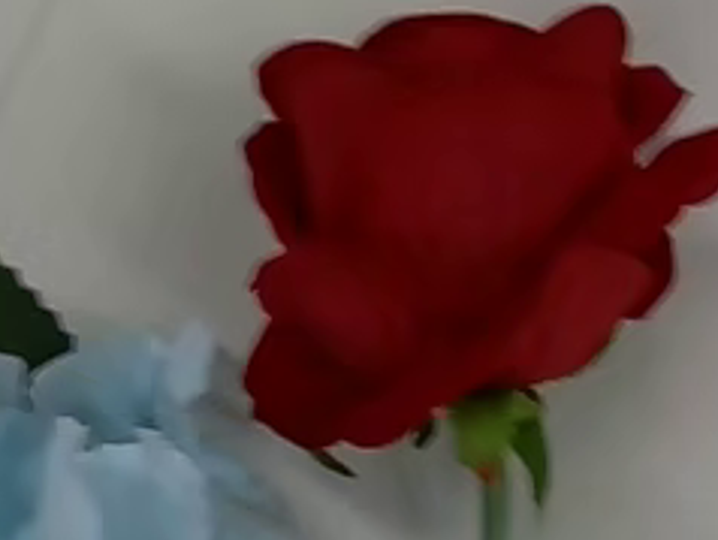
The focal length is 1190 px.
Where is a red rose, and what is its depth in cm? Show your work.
Pixel: (426, 215)
Edges: (497, 20), (512, 388)
Span in pixels = √((512 − 497)² + (388 − 20)²) = 368 px
True span ≈ 6.1 cm
Depth = focal length × true span / span in pixels = 1190 × 6.1 / 368 = 19.7 cm
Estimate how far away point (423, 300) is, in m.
0.18
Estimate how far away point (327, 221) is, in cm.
19.1
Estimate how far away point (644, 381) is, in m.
0.23
